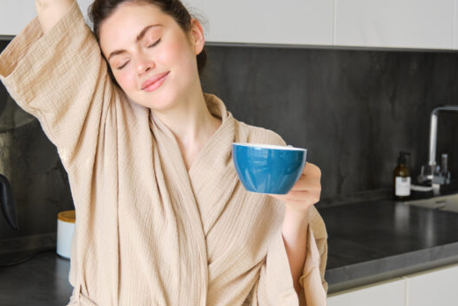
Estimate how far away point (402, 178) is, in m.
3.23
